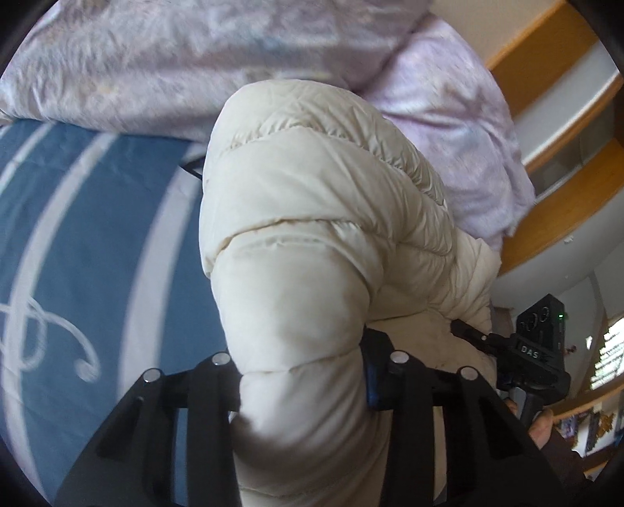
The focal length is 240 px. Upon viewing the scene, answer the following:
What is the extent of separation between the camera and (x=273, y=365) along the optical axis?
69 millimetres

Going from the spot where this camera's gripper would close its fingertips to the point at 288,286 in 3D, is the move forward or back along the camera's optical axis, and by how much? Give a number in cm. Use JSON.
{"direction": "back", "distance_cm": 5.0}

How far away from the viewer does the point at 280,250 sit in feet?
0.28

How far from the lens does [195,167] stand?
236mm

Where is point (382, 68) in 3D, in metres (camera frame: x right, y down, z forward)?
(0.096, -0.254, 0.243)

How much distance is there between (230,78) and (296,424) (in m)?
0.29

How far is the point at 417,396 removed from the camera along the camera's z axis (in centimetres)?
6.0

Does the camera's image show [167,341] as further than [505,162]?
No

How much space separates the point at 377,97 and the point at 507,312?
397.6 centimetres

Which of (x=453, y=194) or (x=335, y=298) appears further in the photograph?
(x=453, y=194)

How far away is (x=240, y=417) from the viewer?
65mm

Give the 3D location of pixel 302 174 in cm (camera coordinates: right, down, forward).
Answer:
(-0.4, -3.4, 9.6)

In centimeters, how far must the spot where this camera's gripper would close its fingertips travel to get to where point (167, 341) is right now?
11.6

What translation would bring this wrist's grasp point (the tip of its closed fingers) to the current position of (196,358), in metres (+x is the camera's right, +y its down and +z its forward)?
(-0.088, 0.044, 0.027)

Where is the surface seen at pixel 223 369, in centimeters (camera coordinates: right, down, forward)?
(-3.1, 4.0, 7.5)

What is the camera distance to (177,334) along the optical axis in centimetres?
15.8

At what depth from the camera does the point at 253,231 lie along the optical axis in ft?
0.30

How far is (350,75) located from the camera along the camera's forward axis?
0.24 m

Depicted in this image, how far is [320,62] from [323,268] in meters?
0.25

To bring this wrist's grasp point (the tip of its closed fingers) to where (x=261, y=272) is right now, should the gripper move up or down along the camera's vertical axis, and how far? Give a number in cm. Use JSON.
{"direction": "up", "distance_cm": 2.9}

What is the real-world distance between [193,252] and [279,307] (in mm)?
153

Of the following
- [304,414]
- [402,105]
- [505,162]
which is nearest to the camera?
[304,414]

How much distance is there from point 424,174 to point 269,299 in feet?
0.42

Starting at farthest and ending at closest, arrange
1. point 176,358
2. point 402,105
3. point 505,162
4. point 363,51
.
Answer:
point 505,162 > point 402,105 > point 363,51 > point 176,358

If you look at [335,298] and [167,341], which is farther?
[167,341]

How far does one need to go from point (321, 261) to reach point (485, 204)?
409 mm

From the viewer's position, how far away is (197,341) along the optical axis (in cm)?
16.4
